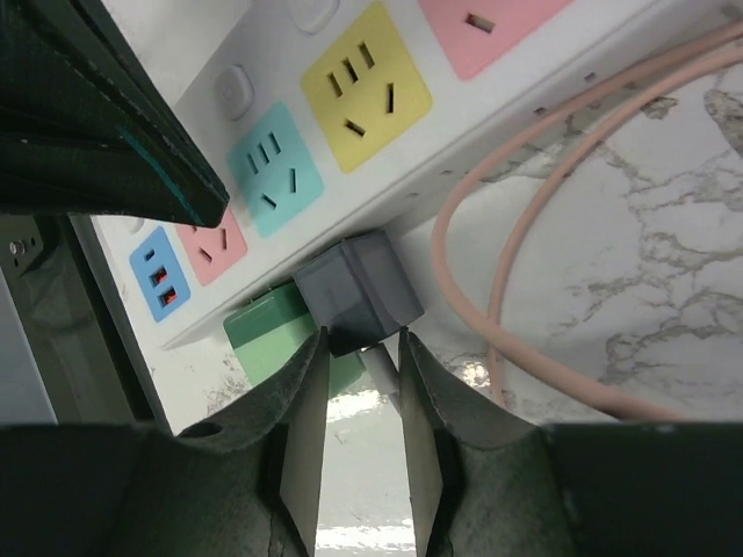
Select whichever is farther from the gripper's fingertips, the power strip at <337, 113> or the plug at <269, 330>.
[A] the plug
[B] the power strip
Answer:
B
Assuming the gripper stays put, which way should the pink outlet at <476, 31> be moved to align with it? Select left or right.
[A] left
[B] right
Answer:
A
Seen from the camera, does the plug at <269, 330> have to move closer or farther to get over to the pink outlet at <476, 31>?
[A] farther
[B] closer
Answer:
B
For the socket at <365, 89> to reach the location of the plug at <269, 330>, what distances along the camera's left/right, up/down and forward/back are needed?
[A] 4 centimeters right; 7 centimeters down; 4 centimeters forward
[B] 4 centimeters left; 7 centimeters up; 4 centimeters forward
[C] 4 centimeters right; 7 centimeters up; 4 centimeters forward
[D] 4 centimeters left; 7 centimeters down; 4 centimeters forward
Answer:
D
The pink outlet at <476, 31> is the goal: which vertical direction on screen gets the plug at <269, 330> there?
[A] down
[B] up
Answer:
B
